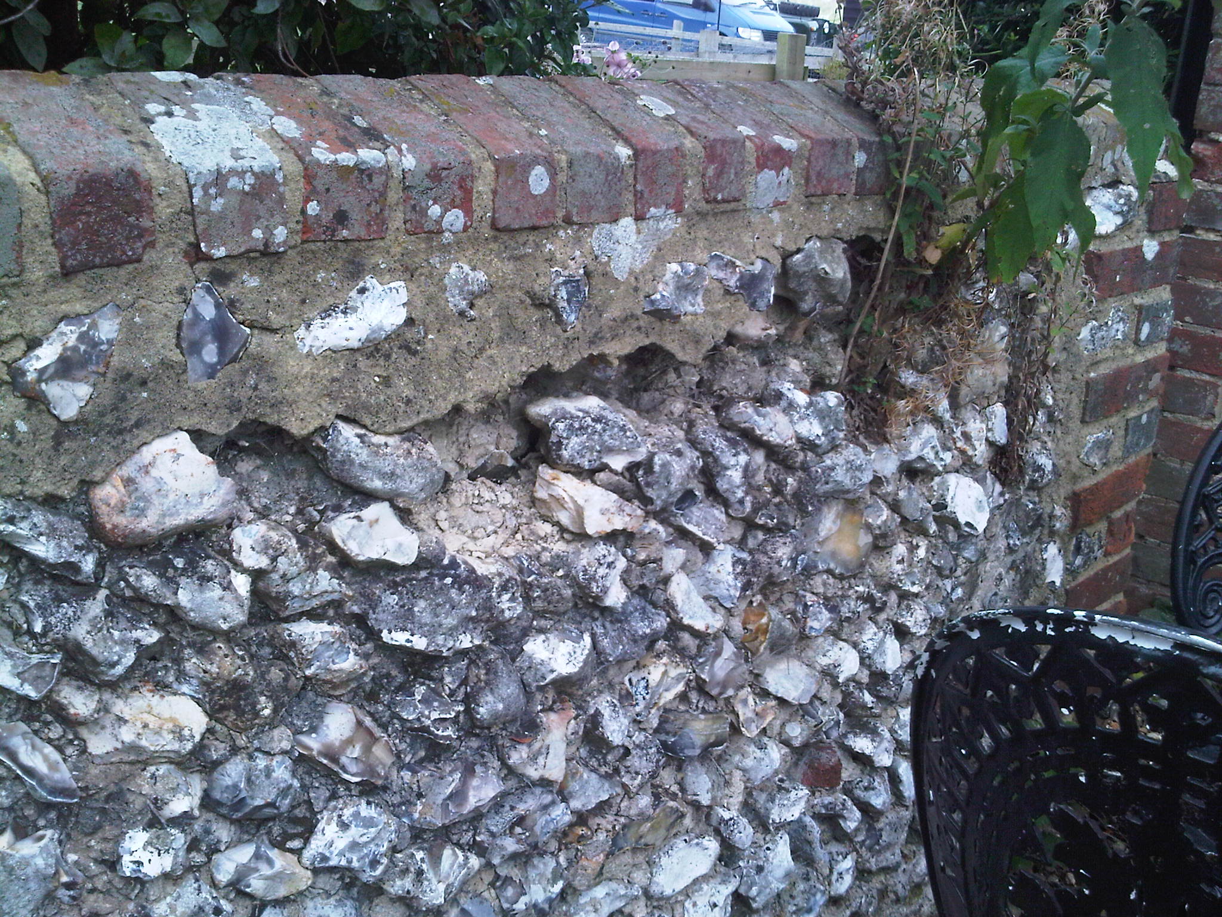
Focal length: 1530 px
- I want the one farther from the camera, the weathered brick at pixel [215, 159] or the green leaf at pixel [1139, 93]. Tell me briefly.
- The green leaf sits farther back.
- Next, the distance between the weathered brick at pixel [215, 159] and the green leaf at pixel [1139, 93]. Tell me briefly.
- approx 0.86m
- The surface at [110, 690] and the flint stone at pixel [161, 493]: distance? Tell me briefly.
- 0.17m
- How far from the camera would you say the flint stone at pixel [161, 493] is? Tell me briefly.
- About 1.25m.
